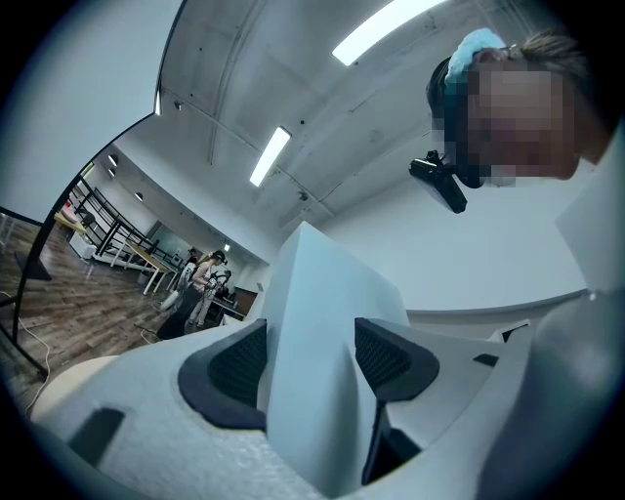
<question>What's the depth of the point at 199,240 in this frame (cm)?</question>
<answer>485.9 cm</answer>
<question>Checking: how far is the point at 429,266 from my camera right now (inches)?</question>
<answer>36.5 in</answer>
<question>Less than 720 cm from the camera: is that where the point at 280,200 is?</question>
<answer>Yes</answer>
